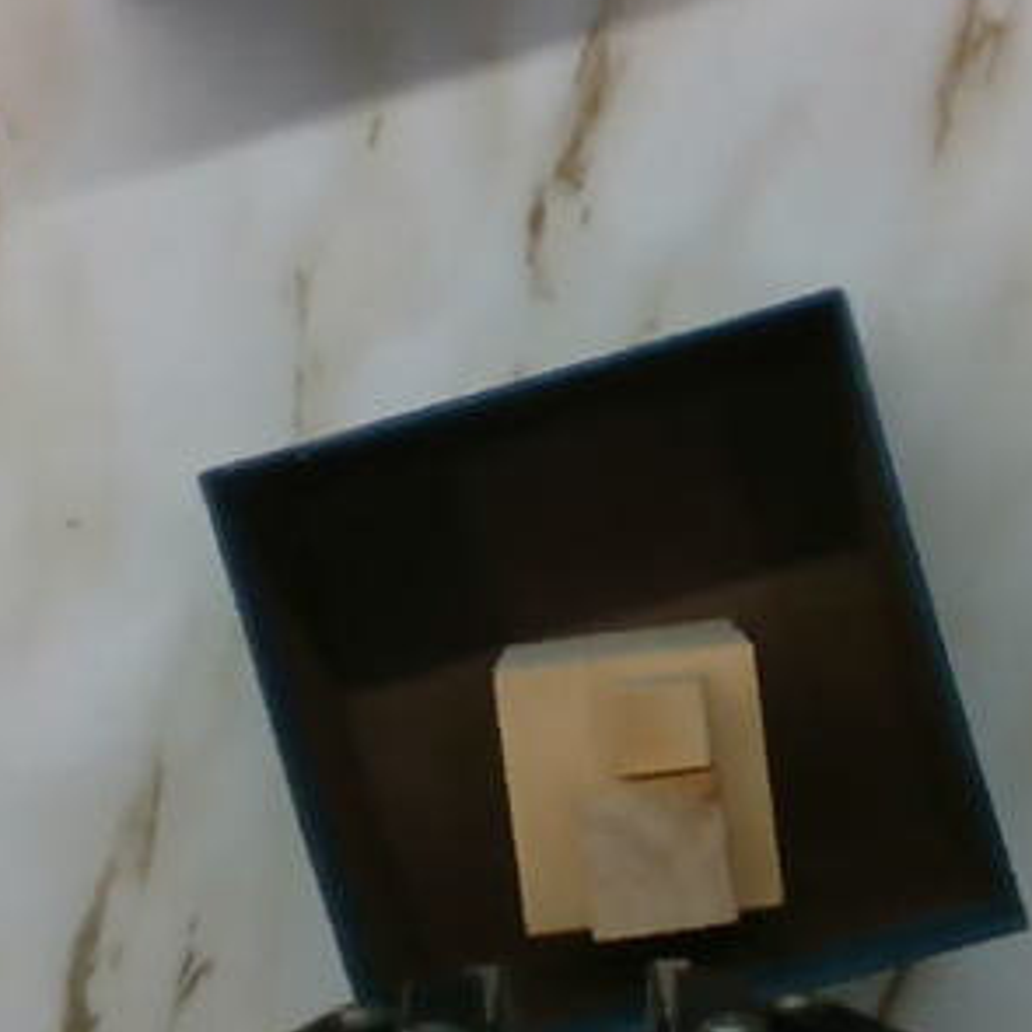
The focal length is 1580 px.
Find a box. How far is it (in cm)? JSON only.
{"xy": [648, 488], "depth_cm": 40.7}
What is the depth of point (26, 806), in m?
0.415
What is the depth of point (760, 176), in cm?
40.6
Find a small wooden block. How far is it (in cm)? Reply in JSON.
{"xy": [655, 855], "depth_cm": 32.5}
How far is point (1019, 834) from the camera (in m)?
0.414
